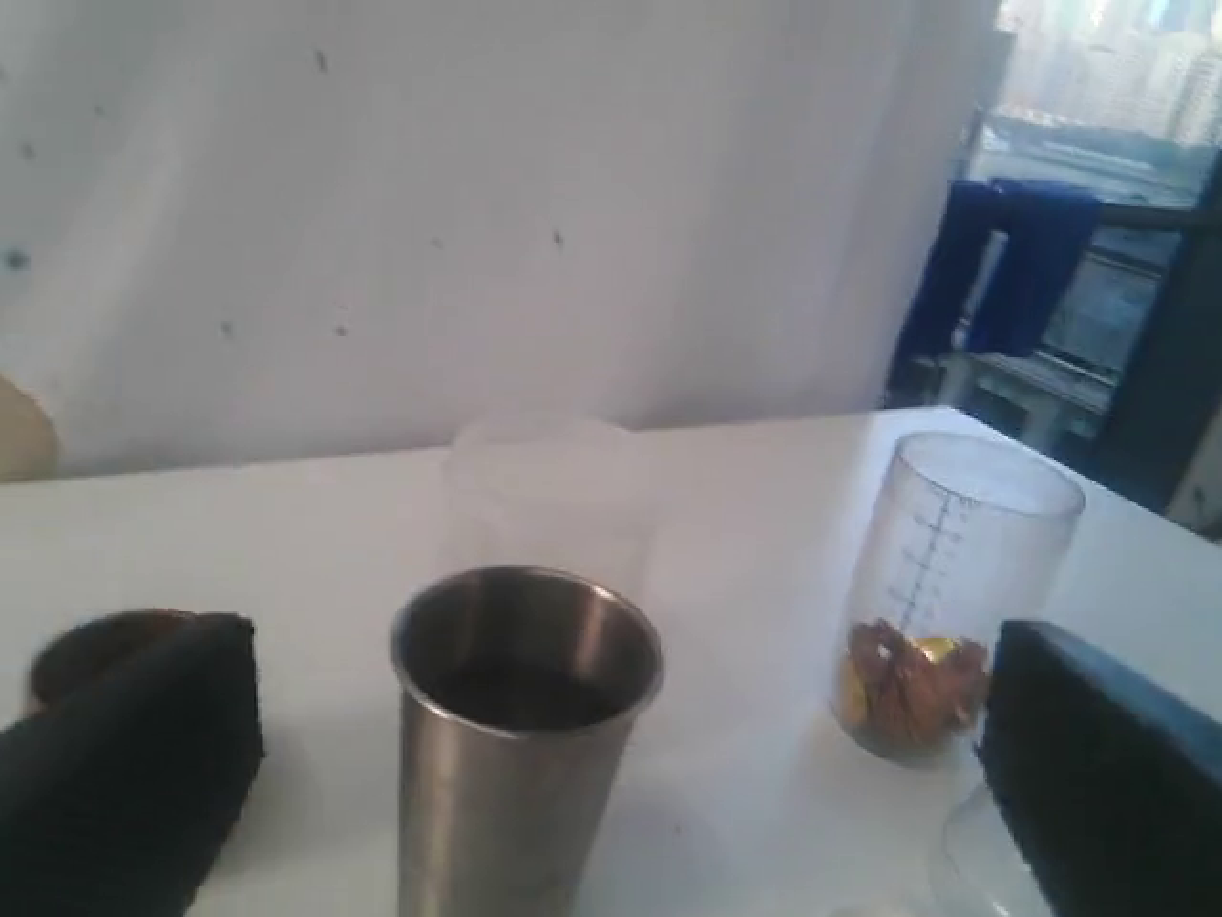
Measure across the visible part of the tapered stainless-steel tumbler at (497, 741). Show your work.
Actual span ≈ 7.0 cm
Edge pixels: (400, 741), (627, 741)
Span in the image = 627 − 400 = 227 px
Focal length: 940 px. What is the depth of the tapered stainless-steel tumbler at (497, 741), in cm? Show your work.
Distance = focal length × actual span ÷ span in the image = 940 × 7.0 ÷ 227 = 29.0 cm
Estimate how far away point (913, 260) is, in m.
0.909
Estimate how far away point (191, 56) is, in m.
0.540
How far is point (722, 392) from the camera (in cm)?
85.4
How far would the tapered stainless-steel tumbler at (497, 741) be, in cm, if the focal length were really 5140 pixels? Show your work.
Distance = focal length × actual span ÷ span in the image = 5140 × 7.0 ÷ 227 = 158.5 cm
